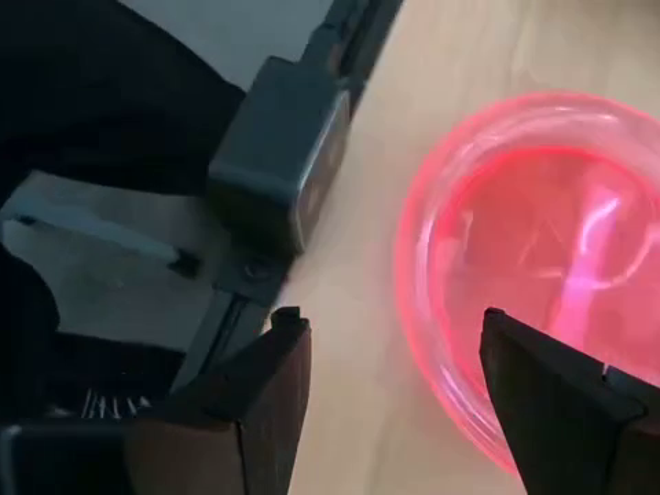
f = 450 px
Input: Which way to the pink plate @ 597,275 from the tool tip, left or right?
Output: right
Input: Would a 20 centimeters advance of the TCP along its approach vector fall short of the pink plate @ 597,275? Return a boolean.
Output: false
